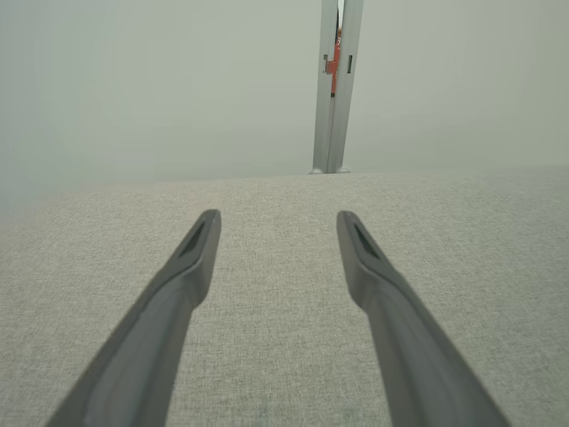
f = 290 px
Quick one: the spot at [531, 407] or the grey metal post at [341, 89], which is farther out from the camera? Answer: The grey metal post at [341, 89].
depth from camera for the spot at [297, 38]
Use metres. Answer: Estimated at 0.576m.
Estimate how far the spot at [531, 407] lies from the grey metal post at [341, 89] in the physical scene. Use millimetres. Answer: 615mm
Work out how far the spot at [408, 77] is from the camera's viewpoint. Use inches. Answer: 25.4in from the camera.
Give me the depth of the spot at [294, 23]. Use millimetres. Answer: 561mm, roughly.
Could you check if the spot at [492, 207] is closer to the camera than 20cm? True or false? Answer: false
